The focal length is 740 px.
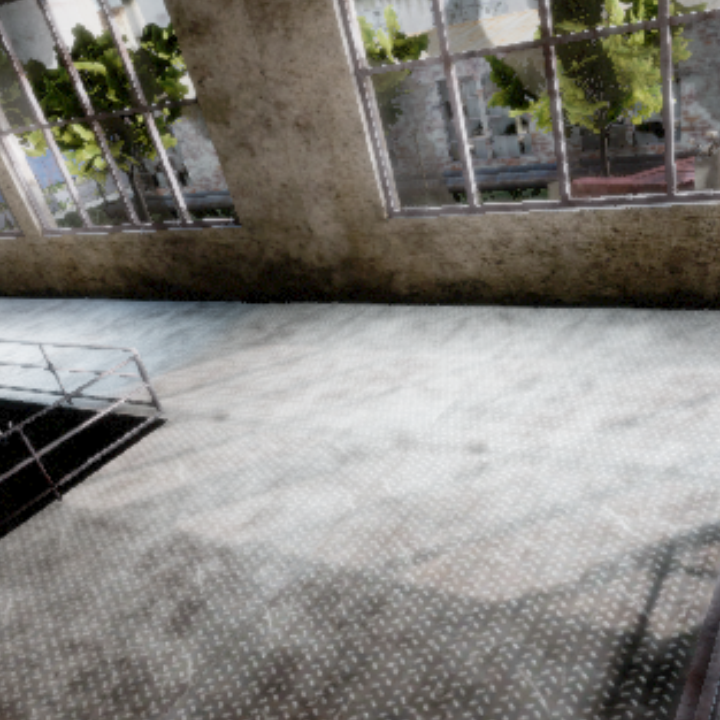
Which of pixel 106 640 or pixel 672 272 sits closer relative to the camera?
pixel 106 640

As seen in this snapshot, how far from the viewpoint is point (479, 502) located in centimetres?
448

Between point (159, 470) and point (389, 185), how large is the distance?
3518 millimetres

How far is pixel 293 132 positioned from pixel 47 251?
502 centimetres

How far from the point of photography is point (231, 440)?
6.11m

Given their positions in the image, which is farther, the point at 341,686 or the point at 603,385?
the point at 603,385

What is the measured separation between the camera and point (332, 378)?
6.71 metres

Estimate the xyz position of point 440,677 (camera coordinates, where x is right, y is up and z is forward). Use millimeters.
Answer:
(383, -1508, 3332)

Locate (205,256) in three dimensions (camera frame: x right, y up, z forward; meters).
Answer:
(-1.77, 1.18, 9.32)

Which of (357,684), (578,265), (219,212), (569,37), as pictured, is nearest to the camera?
(357,684)

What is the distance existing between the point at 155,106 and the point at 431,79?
76.9 feet

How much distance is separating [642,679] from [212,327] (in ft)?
21.9

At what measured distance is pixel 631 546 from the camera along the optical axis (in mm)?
3755

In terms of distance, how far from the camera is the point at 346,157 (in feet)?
24.6

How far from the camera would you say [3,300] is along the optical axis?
1228 cm

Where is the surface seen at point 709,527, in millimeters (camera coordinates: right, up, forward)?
(1903, -913, 3711)

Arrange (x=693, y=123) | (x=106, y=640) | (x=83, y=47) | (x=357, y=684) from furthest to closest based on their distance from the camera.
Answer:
(x=83, y=47)
(x=693, y=123)
(x=106, y=640)
(x=357, y=684)

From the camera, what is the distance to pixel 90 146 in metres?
32.2

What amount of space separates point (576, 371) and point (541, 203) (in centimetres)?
173

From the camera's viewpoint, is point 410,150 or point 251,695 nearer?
point 251,695

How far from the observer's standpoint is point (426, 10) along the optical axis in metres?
52.4

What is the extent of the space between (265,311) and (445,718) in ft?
20.5

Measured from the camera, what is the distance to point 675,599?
334 centimetres
